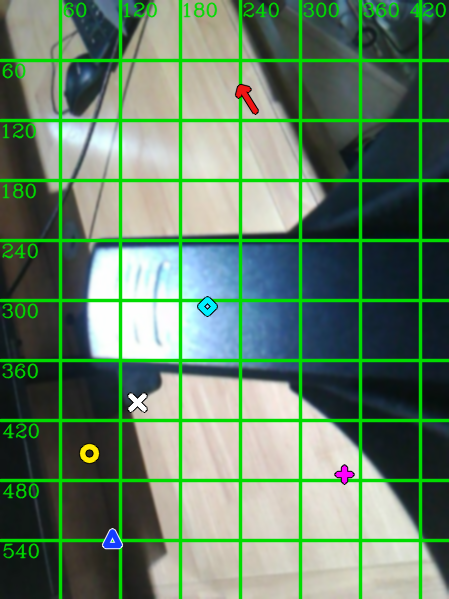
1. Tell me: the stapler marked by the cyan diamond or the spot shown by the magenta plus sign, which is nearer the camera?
stapler marked by the cyan diamond
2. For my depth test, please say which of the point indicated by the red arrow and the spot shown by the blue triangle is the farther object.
spot shown by the blue triangle
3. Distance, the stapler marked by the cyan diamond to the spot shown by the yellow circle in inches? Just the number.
26.9
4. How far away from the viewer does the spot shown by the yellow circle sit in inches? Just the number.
28.5
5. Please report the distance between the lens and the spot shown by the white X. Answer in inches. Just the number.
25.2
